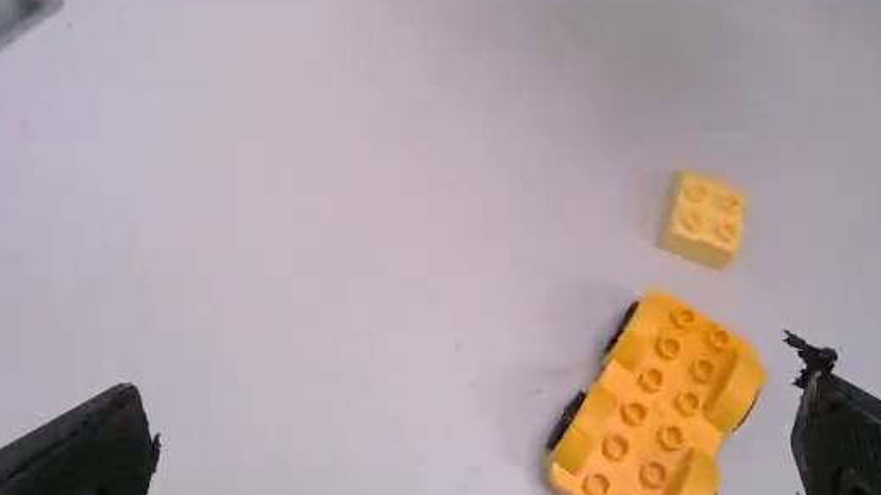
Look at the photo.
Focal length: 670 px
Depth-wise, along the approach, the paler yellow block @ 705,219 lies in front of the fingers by 20 centimetres.
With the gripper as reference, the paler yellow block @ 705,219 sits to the right.
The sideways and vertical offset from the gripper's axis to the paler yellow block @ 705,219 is 11 centimetres to the right and 8 centimetres down.
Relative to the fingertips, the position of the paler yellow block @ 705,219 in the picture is higher.
